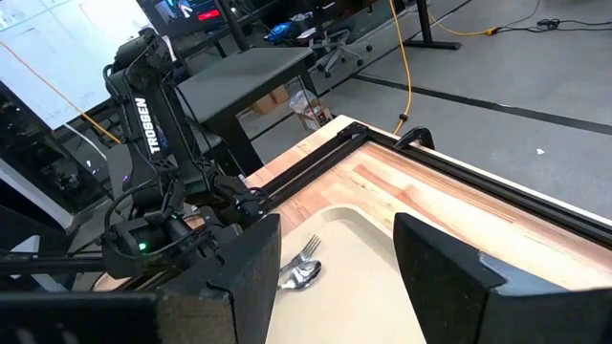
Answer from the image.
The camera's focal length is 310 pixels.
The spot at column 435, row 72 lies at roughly 274.1 cm from the camera.
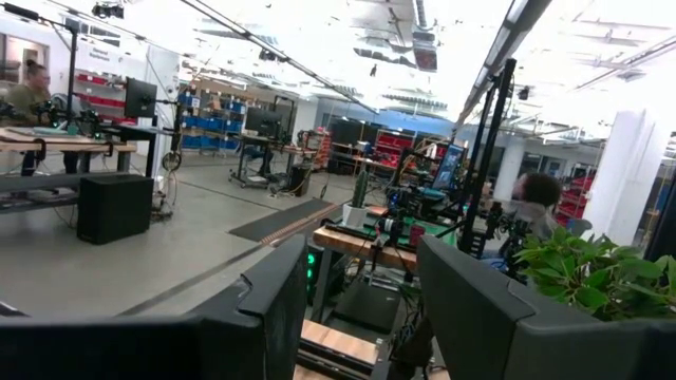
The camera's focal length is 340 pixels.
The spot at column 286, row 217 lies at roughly 523.1 cm from the camera.
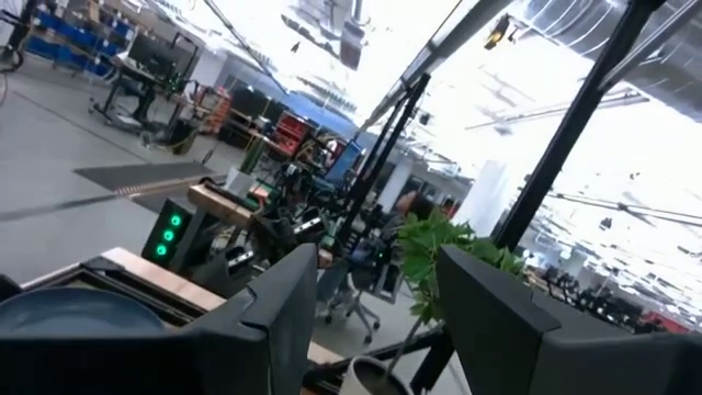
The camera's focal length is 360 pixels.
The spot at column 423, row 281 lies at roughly 57.3 cm from the camera.
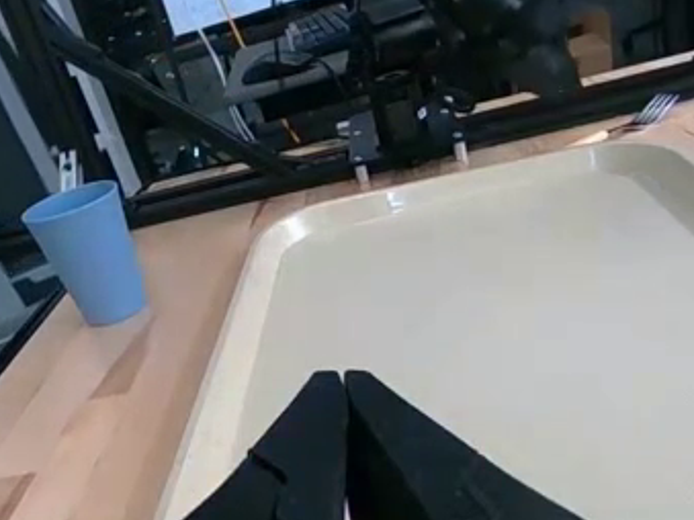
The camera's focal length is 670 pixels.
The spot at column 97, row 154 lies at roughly 75.8 cm from the camera.
